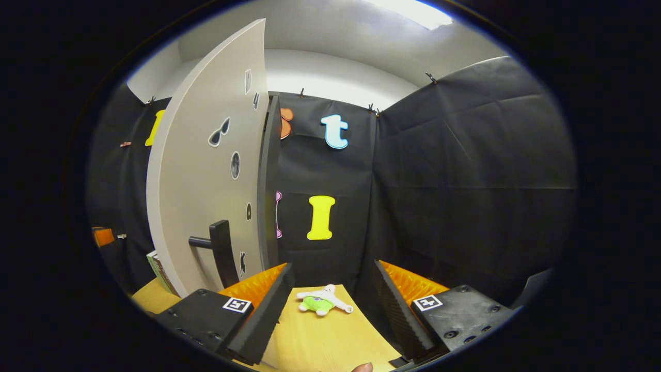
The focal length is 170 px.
**i need the depth for point (x=291, y=71)
I need it in meters. Reply in plain English.**
Close to 0.955 m.

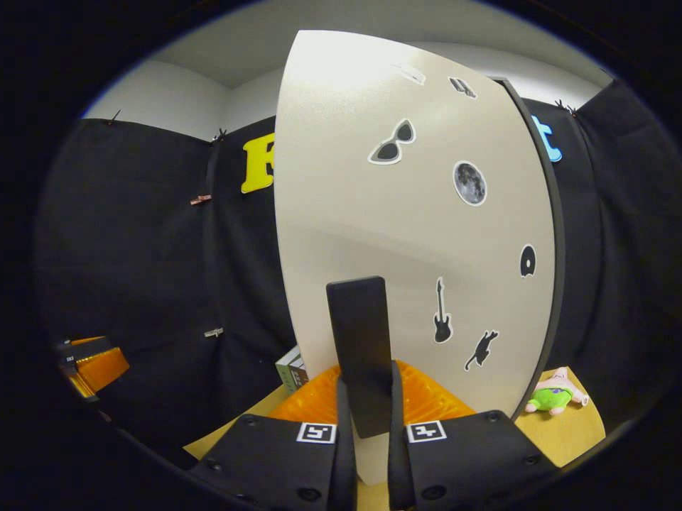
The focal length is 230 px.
**i need the depth for the cabinet door seen at (x=367, y=213)
I need it in meters. Reply in plain English.**
Close to 0.131 m.

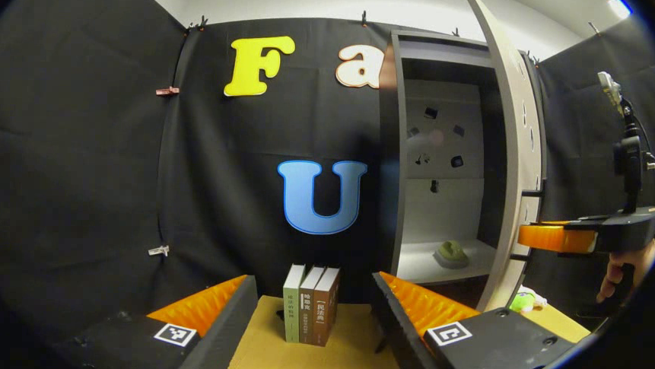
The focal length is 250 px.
**i need the depth for point (x=309, y=140)
I need it in meters. Reply in plain English.**
Close to 0.874 m.

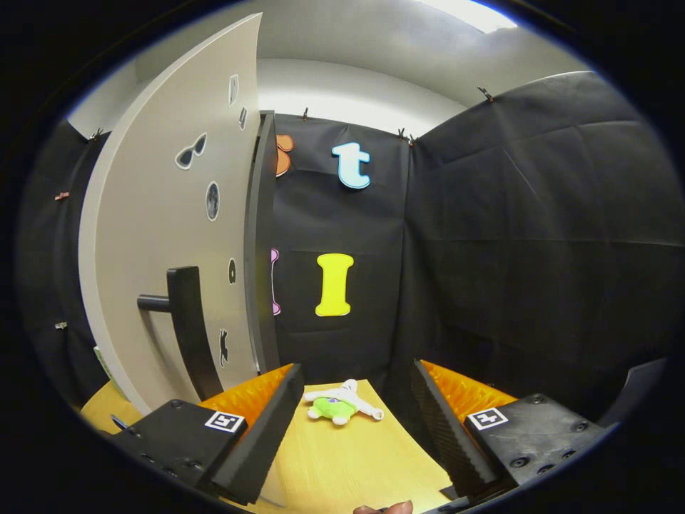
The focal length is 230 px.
**i need the depth for point (x=541, y=337)
I need it in meters. Reply in plain English.**
Close to 0.422 m.

